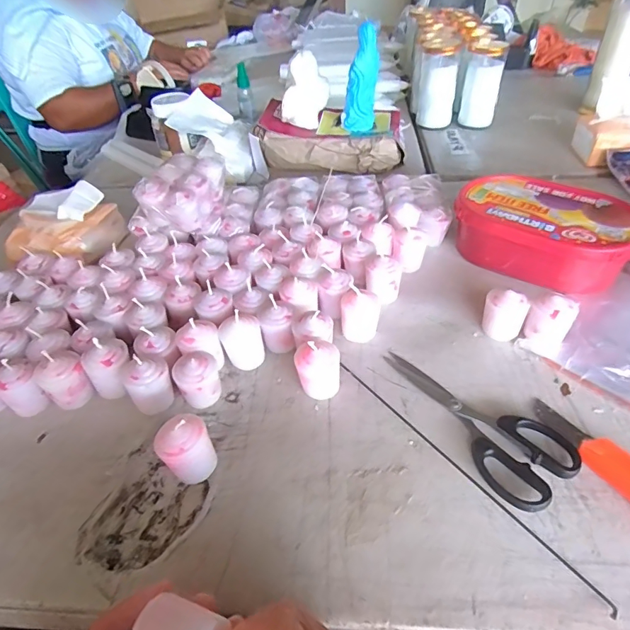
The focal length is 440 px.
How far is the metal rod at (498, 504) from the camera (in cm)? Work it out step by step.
Opposite edges: (342, 364), (618, 617)
True span ~ 28.9 cm
Span in the image = sqrt((618 - 342)**2 + (617 - 364)**2) = 374 px
Distance from the camera = focal length * true span / span in the image = 440 * 28.9 / 374 = 34.0 cm
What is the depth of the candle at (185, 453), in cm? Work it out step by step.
Opposite edges: (164, 423), (211, 474)
True span ~ 5.4 cm
Span in the image = sqrt((211 - 164)**2 + (474 - 423)**2) = 69 px
Distance from the camera = focal length * true span / span in the image = 440 * 5.4 / 69 = 34.4 cm
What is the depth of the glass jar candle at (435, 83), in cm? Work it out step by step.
Opposite edges: (442, 37), (434, 129)
True span ~ 17.6 cm
Span in the image = sqrt((442 - 434)**2 + (129 - 37)**2) = 92 px
Distance from the camera = focal length * true span / span in the image = 440 * 17.6 / 92 = 84.2 cm
